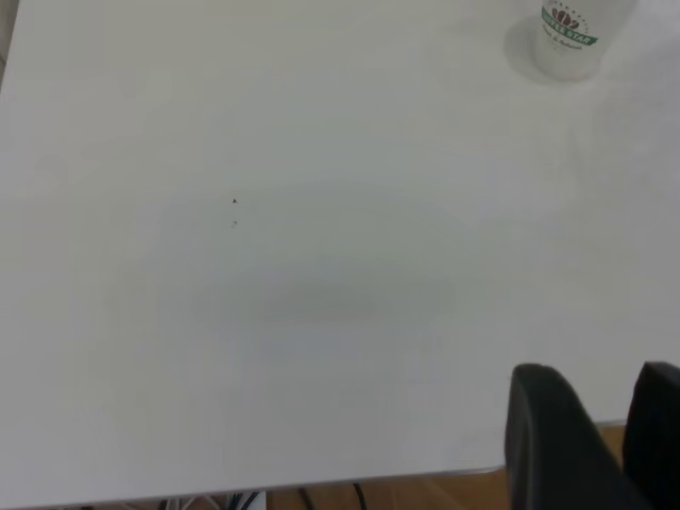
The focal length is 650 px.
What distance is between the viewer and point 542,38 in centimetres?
58.2

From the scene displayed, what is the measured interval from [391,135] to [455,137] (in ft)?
0.18

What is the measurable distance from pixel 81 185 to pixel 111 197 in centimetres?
2.9

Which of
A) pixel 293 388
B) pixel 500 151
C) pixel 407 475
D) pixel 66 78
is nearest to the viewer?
pixel 407 475

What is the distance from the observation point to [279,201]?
54.8 cm

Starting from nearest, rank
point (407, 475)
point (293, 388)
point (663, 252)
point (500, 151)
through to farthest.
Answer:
1. point (407, 475)
2. point (293, 388)
3. point (663, 252)
4. point (500, 151)

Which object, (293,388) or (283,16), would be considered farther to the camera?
(283,16)

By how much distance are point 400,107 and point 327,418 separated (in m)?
0.29

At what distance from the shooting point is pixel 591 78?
0.60 meters

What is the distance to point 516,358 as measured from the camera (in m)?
0.48

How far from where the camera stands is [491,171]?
1.834ft

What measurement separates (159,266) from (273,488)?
0.645 ft

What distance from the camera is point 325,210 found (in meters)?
0.54

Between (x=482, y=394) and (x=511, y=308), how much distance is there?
0.07 metres

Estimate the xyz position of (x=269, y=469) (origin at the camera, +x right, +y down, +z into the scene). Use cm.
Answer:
(-5.4, 14.3, 45.2)

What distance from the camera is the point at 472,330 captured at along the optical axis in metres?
0.49

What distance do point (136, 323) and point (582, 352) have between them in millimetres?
337

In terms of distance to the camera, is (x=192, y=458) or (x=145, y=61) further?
(x=145, y=61)

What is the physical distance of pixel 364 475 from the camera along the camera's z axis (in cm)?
44.8

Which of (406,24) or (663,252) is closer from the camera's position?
(663,252)

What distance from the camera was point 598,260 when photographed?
0.52 metres

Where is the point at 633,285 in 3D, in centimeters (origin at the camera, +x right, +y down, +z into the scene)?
(22.2, 1.8, 51.0)

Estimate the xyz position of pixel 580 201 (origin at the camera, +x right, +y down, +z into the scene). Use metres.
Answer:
(0.194, -0.051, 0.544)
